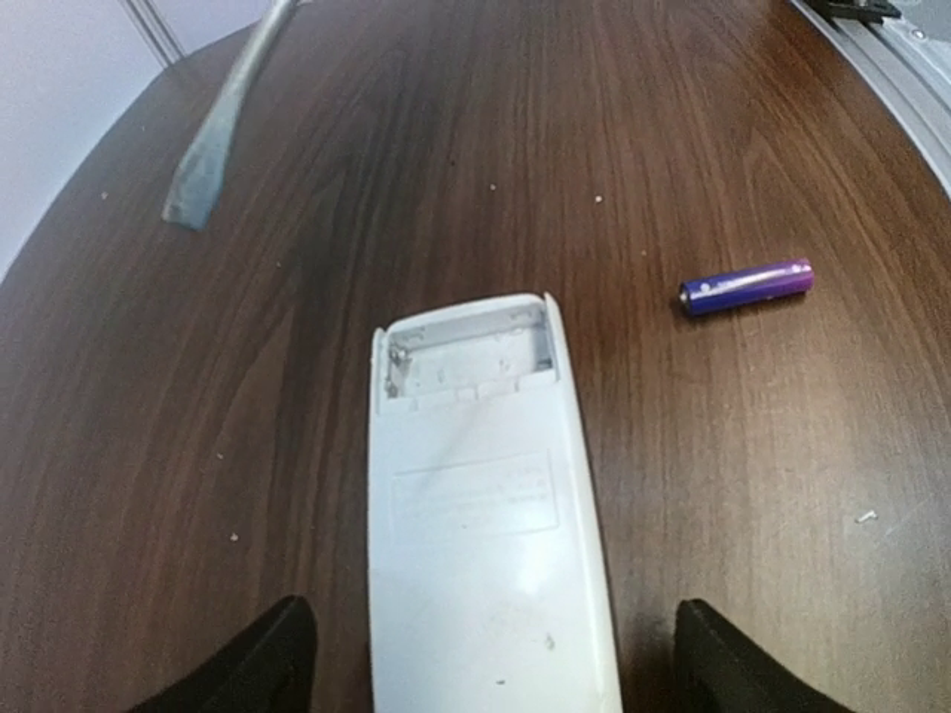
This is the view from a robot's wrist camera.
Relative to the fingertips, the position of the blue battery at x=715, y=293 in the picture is higher.
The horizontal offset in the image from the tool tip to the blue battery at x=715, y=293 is 6.3 cm to the right.
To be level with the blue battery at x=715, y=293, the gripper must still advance 6.7 cm.
